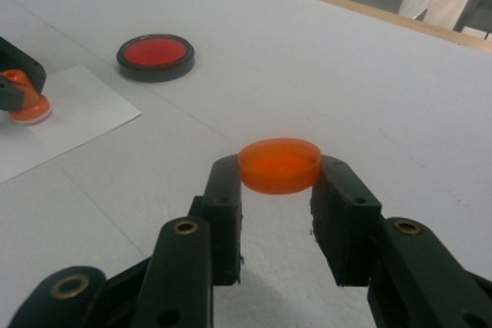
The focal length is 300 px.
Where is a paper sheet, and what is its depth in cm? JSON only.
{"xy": [6, 147], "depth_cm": 19.7}
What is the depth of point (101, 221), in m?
0.162
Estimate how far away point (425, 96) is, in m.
0.259
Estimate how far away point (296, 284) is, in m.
0.143
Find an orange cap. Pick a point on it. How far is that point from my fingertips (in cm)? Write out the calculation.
Where the fingertips would meet: pixel (274, 180), depth ≈ 11.2 cm
Orange cap: pixel (33, 113), depth ≈ 20.9 cm
Forward = object depth - fingertip depth = 20.9 - 11.2 = 9.7 cm
Right of the fingertips ≈ -16.2 cm
Down from the fingertips ≈ -4.2 cm
Distance = √(forward² + right² + down²) = √(9.7² + (-16.2)² + (-4.2)²) = 19.3 cm
